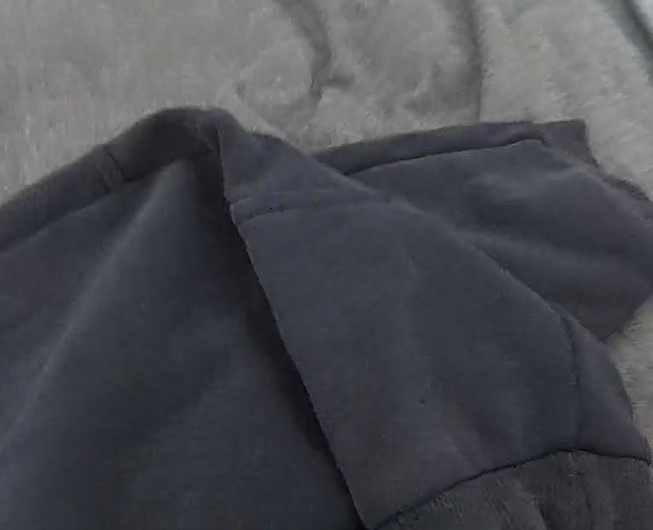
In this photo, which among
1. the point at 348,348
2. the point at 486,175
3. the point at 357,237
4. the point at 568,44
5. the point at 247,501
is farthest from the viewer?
the point at 568,44

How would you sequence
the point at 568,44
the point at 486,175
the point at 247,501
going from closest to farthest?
the point at 247,501 < the point at 486,175 < the point at 568,44

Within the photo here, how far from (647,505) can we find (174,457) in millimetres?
133

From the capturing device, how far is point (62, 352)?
0.14m

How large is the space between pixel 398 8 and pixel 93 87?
15.8 centimetres

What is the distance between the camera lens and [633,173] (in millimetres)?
249

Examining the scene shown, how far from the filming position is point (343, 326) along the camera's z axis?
0.475ft

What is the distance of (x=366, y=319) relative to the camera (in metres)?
0.15

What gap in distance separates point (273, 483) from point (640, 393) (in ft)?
0.44

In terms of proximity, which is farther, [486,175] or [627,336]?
[486,175]

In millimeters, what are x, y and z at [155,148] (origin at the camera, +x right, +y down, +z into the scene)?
(-54, -38, 176)

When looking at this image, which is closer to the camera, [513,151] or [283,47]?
[513,151]

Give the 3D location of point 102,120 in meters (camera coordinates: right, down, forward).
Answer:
(-0.098, -0.067, 0.235)

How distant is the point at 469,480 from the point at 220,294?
0.08 meters

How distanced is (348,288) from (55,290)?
83 millimetres

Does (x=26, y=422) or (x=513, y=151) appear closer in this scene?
(x=26, y=422)

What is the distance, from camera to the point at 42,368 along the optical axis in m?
0.14

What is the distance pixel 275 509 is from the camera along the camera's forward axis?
0.399 ft

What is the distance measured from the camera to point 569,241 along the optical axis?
198 millimetres

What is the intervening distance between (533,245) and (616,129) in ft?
0.39

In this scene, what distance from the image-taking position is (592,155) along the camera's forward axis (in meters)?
0.25

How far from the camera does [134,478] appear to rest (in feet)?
0.41

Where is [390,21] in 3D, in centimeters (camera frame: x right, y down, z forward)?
(2.6, -13.1, 28.9)
